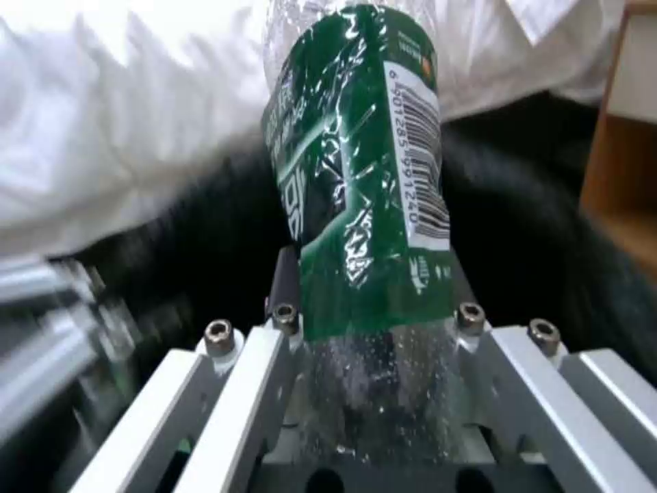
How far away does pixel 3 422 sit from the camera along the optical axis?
9.6cm

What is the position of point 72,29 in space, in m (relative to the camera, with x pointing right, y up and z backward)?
(-0.298, 0.190, -0.384)

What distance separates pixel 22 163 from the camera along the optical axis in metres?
0.40

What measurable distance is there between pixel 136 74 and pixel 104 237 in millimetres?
194

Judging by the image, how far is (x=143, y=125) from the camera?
435mm

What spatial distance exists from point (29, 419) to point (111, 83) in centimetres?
40.5

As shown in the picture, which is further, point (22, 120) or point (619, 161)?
point (619, 161)

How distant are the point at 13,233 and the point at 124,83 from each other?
0.671ft

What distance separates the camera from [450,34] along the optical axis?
0.57 meters

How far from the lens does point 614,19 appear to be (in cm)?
65.2

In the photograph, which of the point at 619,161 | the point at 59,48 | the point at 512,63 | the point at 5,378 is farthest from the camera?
the point at 619,161

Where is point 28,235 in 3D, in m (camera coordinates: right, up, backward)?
(-0.393, 0.013, -0.432)

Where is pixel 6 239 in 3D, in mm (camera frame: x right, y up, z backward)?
(-413, 8, -424)

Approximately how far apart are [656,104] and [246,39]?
776 millimetres

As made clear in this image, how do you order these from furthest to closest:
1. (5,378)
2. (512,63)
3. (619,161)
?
(619,161), (512,63), (5,378)

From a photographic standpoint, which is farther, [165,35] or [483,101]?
[483,101]

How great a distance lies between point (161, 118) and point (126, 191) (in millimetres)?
101

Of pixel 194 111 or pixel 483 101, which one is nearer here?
pixel 194 111

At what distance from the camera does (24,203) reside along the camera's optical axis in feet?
1.36

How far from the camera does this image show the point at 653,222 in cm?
76.9

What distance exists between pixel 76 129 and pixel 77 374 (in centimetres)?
40.4

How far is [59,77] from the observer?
15.40 inches

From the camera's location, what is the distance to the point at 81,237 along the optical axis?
0.47 m
